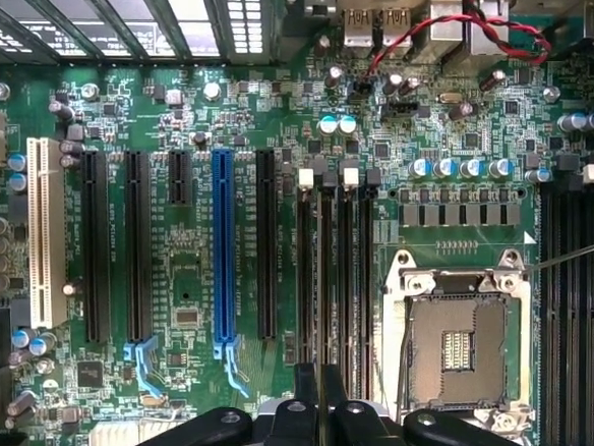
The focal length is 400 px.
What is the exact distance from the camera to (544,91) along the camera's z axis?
20.4 centimetres

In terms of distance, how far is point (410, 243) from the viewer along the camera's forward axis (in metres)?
0.201

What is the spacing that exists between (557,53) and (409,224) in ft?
0.363

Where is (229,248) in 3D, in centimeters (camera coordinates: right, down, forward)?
(-3.1, 1.2, 18.6)

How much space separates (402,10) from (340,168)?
76mm

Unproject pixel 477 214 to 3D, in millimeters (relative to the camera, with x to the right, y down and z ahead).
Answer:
(89, -4, 199)

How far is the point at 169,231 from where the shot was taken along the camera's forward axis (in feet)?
0.634

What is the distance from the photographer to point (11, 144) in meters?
0.186

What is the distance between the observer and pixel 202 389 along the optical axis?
0.640ft

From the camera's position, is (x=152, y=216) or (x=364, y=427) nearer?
(x=364, y=427)

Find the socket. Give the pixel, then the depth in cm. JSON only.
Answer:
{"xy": [460, 333], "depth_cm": 20.3}

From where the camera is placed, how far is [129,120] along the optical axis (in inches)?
7.51

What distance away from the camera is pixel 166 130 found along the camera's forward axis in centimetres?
19.2

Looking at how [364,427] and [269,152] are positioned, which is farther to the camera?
[269,152]

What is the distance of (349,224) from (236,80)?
0.089 m

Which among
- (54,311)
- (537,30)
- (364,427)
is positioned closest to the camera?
(364,427)

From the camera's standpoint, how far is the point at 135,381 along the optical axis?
0.193 m

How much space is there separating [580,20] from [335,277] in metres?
0.161
